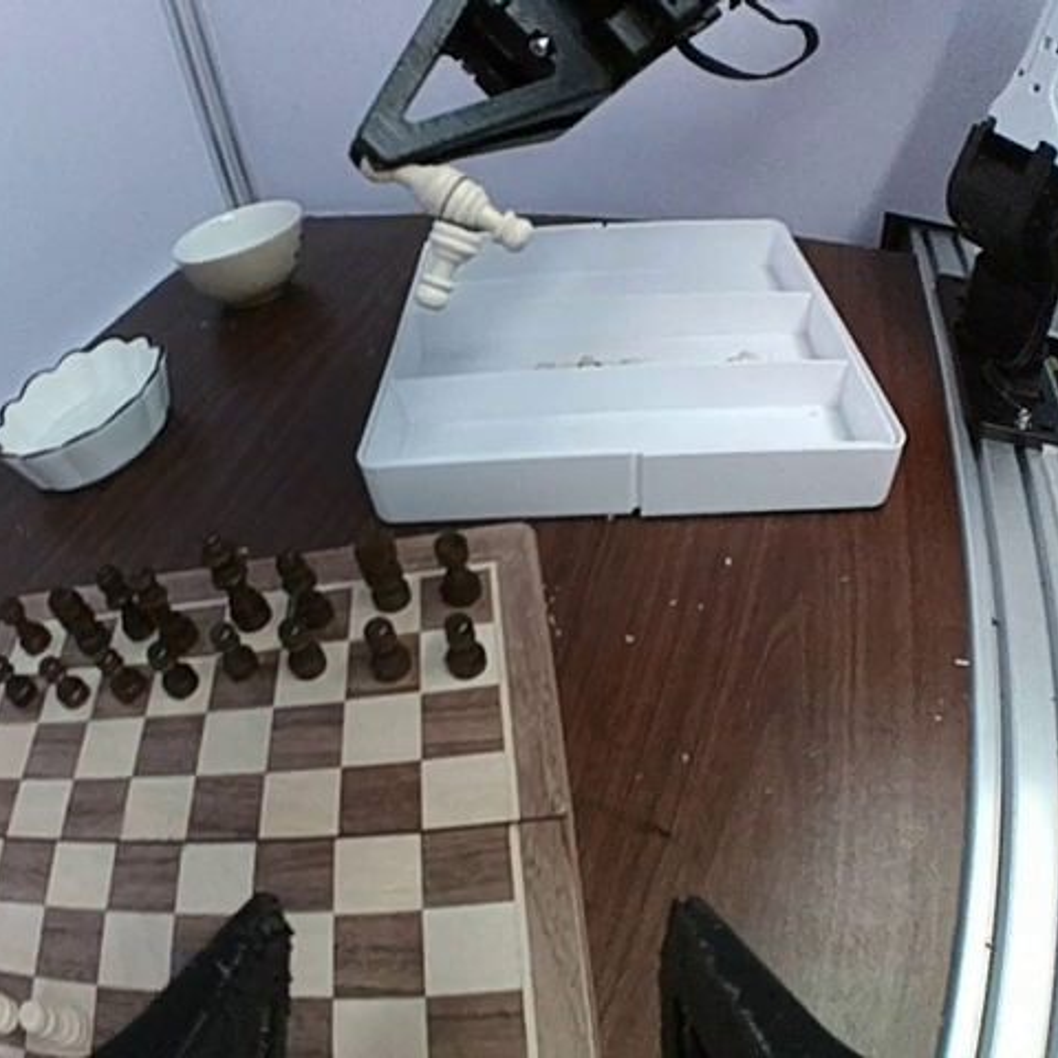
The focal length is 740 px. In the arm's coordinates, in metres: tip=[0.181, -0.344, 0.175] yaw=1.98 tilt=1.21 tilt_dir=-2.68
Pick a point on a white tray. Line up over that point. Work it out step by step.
White tray: pixel (613, 369)
Where the gripper would land: (548, 1043)
Error right in the image ~ 0.057 m
Error up in the image ~ 0.319 m
Image right, in the arm's axes = (cos(yaw), sin(yaw)) = (cos(1.98), sin(1.98)) = (-0.398, 0.917)
Image up, in the arm's axes = (-sin(yaw), cos(yaw)) = (-0.917, -0.398)
Move = error right * image right + error up * image up = 0.057 * (-0.398, 0.917) + 0.319 * (-0.917, -0.398) = (-0.315, -0.075) m
New position = tip + move = (0.181, -0.344) + (-0.315, -0.075) = (-0.134, -0.419) m
Length of the move = sqrt((-0.315)**2 + (-0.075)**2) = 0.324 m
Already lined up (within 0.02 m)? 0.324 >= 0.02, so no
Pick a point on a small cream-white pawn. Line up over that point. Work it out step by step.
Small cream-white pawn: pixel (56, 1023)
Where the gripper would land: (548, 1043)
Error right in the image ~ -0.174 m
Error up in the image ~ -0.009 m (measured in the arm's xy plane; from this camera angle, the point appears above the landing spot)
Image right, in the arm's axes = (cos(yaw), sin(yaw)) = (cos(1.98), sin(1.98)) = (-0.398, 0.917)
Image up, in the arm's axes = (-sin(yaw), cos(yaw)) = (-0.917, -0.398)
Move = error right * image right + error up * image up = -0.174 * (-0.398, 0.917) + (-0.009) * (-0.917, -0.398) = (0.078, -0.156) m
New position = tip + move = (0.181, -0.344) + (0.078, -0.156) = (0.259, -0.500) m
Length of the move = sqrt(0.078**2 + (-0.156)**2) = 0.174 m
Already lined up (within 0.02 m)? 0.174 >= 0.02, so no
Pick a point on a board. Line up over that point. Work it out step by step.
Board: pixel (100, 836)
Where the gripper would land: (548, 1043)
Error right in the image ~ -0.173 m
Error up in the image ~ 0.071 m
Image right, in the arm's axes = (cos(yaw), sin(yaw)) = (cos(1.98), sin(1.98)) = (-0.398, 0.917)
Image up, in the arm's axes = (-sin(yaw), cos(yaw)) = (-0.917, -0.398)
Move = error right * image right + error up * image up = -0.173 * (-0.398, 0.917) + 0.071 * (-0.917, -0.398) = (0.004, -0.187) m
New position = tip + move = (0.181, -0.344) + (0.004, -0.187) = (0.185, -0.531) m
Length of the move = sqrt(0.004**2 + (-0.187)**2) = 0.187 m
Already lined up (within 0.02 m)? 0.187 >= 0.02, so no
